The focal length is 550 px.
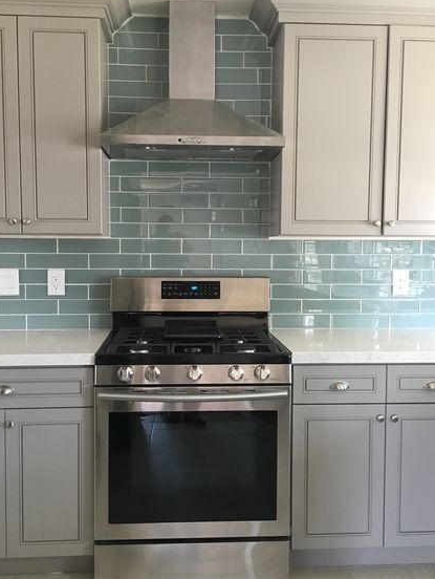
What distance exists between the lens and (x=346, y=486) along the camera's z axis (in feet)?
7.34

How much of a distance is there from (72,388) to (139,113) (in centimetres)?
124

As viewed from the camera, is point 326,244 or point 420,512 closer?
point 420,512

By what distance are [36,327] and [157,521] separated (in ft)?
3.61

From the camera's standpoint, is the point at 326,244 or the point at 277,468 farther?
the point at 326,244

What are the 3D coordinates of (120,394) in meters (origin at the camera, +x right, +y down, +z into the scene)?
(-0.37, 0.40, 2.10)

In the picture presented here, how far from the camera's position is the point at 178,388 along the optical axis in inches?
83.3

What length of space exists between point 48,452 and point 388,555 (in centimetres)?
149

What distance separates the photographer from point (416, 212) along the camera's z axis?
8.09ft

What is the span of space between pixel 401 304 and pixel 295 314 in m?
0.55

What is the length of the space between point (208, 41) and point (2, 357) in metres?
1.64

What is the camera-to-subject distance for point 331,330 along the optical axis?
8.90 feet

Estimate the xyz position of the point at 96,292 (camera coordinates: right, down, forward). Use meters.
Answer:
(-0.59, 0.01, 2.68)

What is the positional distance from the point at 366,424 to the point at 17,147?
6.07 ft

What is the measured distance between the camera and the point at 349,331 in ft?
8.80

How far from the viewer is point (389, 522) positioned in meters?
2.27

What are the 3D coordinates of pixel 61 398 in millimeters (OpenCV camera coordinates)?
(-610, 423, 2134)

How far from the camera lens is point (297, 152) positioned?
2403mm

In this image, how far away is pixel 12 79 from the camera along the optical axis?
2.28m

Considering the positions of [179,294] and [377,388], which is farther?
[179,294]

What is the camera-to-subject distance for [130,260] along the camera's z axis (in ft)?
8.83
